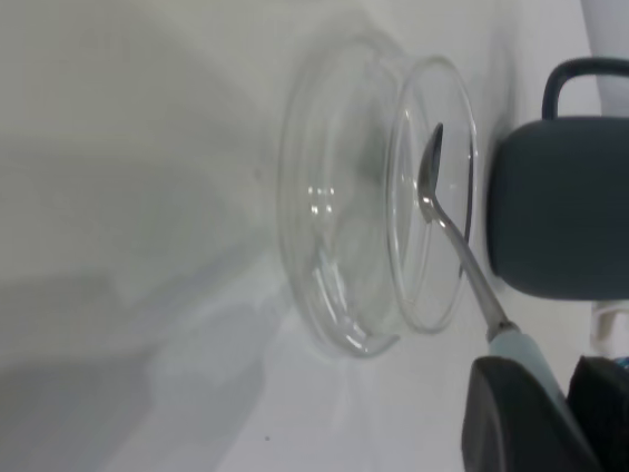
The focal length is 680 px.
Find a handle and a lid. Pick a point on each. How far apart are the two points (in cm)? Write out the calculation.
Handle: at (570, 69), depth ≈ 36.9 cm
Lid: at (373, 272), depth ≈ 22.0 cm
Gap in the image plane ≈ 16.3 cm
Depth gap = 36.9 - 22.0 = 14.9 cm
Total distance = sqrt(gap in the image plane^2 + depth gap^2) = sqrt(16.3^2 + 14.9^2) = 22.1 cm
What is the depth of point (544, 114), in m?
0.376
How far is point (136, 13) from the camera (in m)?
0.122
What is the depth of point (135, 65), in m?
0.123
